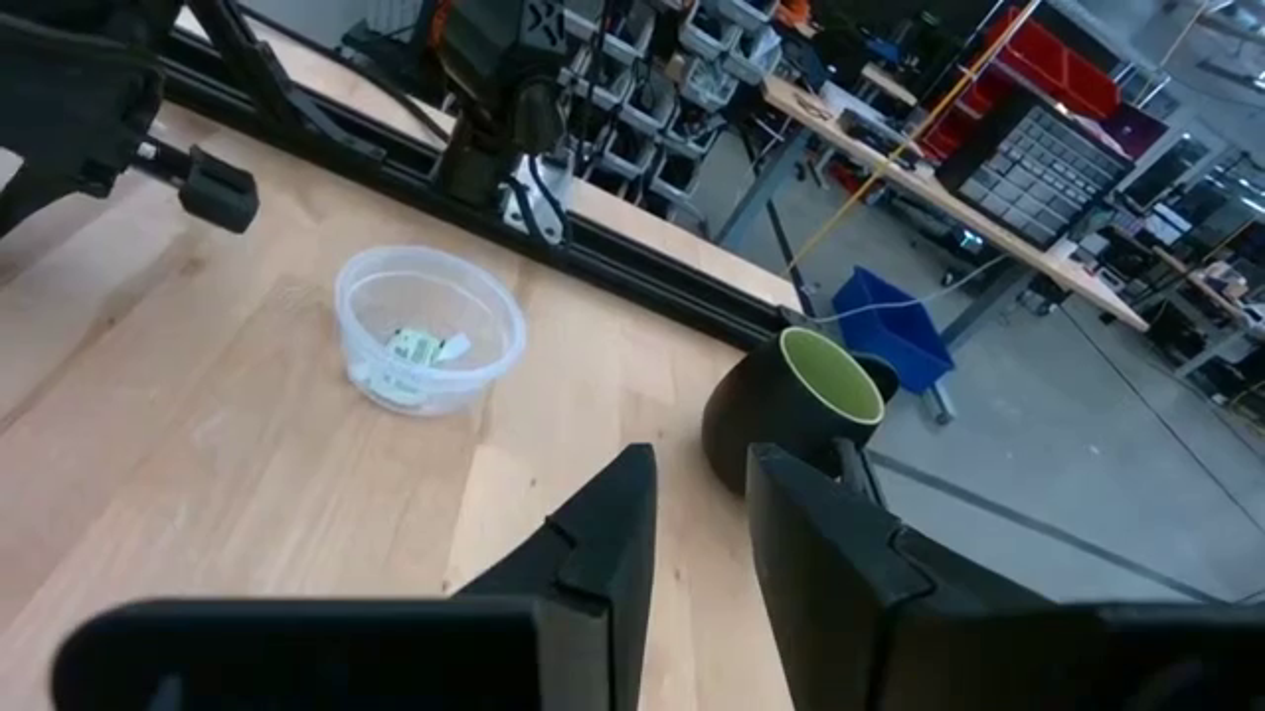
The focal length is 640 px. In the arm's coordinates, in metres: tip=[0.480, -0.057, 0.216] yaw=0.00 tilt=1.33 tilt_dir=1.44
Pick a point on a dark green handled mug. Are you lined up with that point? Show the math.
Dark green handled mug: at (797, 397)
Spot straight below the gripper: below the picture
Offset right in the picture ≈ 0.159 m
Offset up in the picture ≈ 0.227 m
Picture right, in the arm's axes = (cos(yaw), sin(yaw)) = (cos(0.00), sin(0.00)) = (1.000, 0.000)
Picture up, in the arm's axes = (-sin(yaw), cos(yaw)) = (0.000, 1.000)
Move = offset right × picture right + offset up × picture up = 0.159 × (1.000, 0.000) + 0.227 × (0.000, 1.000) = (0.159, 0.227) m
Target = tip + move = (0.480, -0.057) + (0.159, 0.227) = (0.639, 0.170) m
Length of the move = √(0.159² + 0.227²) = 0.277 m
Lined up (within 0.02 m)? 0.277 ≥ 0.02, so no
